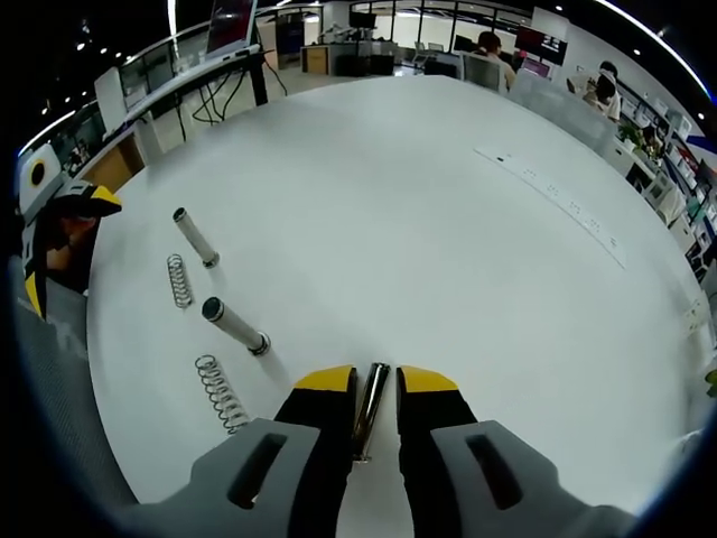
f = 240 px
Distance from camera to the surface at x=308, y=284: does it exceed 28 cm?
no
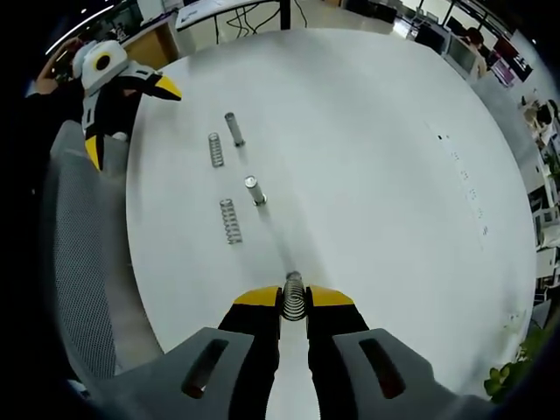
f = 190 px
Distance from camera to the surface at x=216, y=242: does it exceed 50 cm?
no
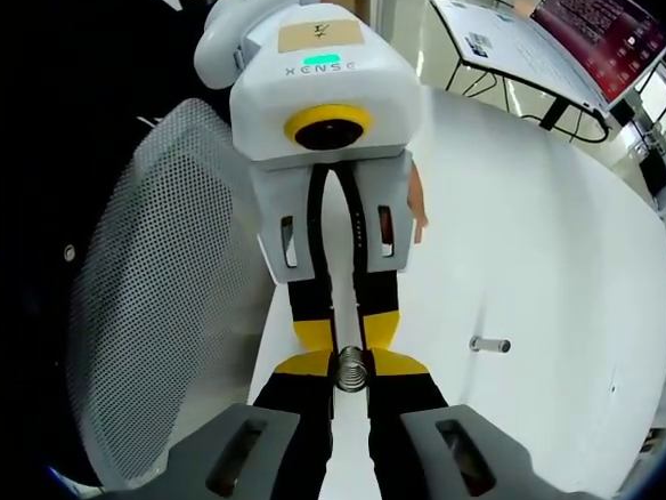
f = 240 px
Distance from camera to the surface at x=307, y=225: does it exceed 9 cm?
yes
